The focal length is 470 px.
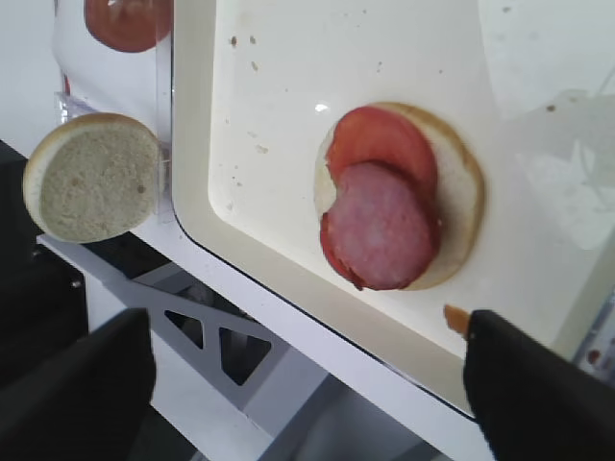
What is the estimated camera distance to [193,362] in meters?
0.486

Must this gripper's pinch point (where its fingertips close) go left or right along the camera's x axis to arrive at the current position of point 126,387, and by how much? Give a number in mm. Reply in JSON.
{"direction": "left", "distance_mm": 40}

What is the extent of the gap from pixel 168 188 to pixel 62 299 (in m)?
0.204

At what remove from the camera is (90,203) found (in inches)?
12.37

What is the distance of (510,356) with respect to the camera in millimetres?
96

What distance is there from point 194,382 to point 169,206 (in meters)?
0.237

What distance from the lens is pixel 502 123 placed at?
7.71 inches

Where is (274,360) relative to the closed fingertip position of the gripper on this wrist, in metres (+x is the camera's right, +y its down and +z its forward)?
(-0.044, 0.144, 0.455)

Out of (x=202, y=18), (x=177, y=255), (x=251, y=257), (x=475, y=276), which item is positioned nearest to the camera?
(x=475, y=276)

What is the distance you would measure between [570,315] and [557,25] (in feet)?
0.390

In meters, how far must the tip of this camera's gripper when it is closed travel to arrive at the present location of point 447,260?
0.119

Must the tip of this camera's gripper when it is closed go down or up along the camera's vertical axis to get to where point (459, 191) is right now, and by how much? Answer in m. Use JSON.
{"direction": "up", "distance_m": 0.044}

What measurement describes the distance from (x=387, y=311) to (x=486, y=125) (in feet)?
0.387

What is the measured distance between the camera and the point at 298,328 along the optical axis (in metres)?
0.322

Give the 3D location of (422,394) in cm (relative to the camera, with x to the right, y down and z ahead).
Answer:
(6.5, 10.3, 27.3)

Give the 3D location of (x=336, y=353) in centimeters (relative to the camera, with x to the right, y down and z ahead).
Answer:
(1.7, 9.0, 30.6)

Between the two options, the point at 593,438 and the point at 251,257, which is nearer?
the point at 593,438

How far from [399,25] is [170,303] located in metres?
0.365

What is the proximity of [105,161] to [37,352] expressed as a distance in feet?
0.798

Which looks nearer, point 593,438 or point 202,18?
point 593,438

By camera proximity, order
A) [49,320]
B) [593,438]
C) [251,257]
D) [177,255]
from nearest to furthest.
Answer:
[593,438], [251,257], [177,255], [49,320]

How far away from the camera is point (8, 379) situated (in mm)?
428

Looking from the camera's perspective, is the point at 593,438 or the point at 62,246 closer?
the point at 593,438

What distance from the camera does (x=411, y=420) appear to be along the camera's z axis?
28.5 centimetres

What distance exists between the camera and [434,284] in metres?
0.229

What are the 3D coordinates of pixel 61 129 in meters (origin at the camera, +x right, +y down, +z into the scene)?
(-0.147, -0.051, 0.280)

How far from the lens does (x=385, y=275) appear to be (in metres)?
0.211
